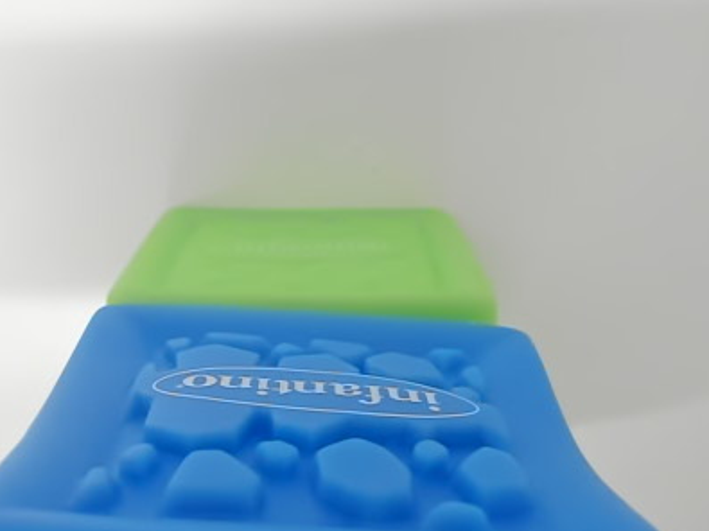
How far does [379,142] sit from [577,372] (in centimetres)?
6.1

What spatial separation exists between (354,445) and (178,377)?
2.2 cm

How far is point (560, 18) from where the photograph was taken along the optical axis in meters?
0.167

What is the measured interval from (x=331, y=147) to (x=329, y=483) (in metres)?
0.104

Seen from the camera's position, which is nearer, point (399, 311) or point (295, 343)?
point (295, 343)

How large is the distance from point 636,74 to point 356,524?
12.2cm

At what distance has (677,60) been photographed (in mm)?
169

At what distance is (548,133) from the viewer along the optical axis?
0.172 m

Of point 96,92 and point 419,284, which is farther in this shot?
point 96,92

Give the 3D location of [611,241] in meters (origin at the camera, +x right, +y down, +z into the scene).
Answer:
(0.049, -0.005, 0.178)

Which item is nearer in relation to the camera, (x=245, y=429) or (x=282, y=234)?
(x=245, y=429)

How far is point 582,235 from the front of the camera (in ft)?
0.581

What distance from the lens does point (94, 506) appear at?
71 millimetres

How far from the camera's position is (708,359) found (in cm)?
18.5

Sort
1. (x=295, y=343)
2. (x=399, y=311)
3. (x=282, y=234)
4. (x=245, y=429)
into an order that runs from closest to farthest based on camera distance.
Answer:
(x=245, y=429), (x=295, y=343), (x=399, y=311), (x=282, y=234)

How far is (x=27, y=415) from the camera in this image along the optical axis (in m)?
0.183

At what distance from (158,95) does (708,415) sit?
4.95 inches

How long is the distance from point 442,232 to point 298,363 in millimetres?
72

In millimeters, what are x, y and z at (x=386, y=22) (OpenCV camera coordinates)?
(6, -44, 165)

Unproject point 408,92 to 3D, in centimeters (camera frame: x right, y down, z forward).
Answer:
(1.0, -3.2, 16.9)

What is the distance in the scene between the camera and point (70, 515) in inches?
2.72

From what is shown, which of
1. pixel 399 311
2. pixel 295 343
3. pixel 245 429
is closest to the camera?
pixel 245 429

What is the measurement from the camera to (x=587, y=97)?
0.559ft
